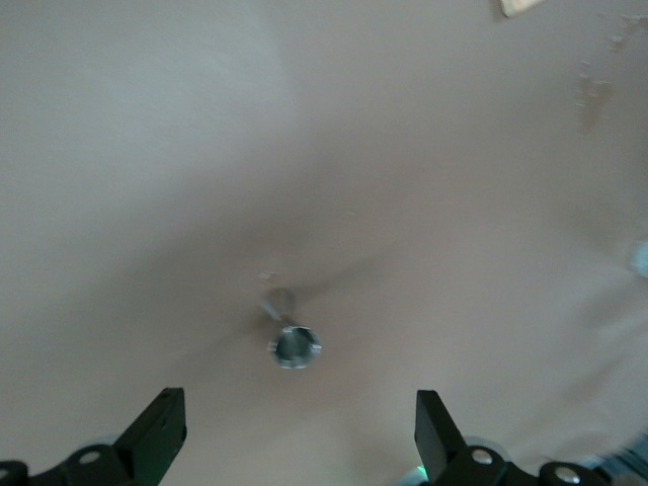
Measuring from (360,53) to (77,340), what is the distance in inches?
18.05

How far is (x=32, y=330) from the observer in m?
0.425

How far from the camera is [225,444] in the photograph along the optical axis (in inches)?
21.16

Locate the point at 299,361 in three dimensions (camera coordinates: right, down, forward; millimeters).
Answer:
(-30, 122, 418)

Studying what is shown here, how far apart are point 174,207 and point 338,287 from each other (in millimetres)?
226

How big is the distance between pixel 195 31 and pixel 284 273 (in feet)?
0.920

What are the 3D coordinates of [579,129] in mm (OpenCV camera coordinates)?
(365, -171, 561)

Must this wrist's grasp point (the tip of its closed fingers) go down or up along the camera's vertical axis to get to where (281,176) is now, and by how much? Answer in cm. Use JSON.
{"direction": "up", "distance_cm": 14.4}

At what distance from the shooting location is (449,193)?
52.9cm

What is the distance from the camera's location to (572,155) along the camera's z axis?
0.571 metres

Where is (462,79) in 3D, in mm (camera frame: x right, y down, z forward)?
(169, -210, 487)

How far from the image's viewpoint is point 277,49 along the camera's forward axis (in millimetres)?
417

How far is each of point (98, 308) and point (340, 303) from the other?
0.951 ft

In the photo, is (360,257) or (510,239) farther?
(510,239)

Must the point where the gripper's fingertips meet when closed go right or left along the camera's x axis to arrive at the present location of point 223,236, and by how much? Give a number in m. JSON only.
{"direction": "left", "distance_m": 0.111}

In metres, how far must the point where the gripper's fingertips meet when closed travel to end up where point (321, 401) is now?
0.432

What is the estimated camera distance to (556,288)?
0.638m

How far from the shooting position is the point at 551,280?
630mm

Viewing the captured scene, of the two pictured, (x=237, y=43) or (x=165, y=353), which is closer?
(x=237, y=43)

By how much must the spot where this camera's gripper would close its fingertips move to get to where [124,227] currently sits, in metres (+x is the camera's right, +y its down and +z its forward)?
(-0.210, -0.084, 0.258)

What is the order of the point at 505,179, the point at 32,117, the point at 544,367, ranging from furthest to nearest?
the point at 544,367 → the point at 505,179 → the point at 32,117

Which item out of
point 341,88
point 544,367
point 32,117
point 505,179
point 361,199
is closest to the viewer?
point 32,117

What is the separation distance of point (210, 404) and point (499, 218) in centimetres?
47.7

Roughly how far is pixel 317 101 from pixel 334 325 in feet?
0.943

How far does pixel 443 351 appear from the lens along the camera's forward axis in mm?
606

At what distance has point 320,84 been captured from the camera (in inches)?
17.34

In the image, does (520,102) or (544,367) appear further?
(544,367)
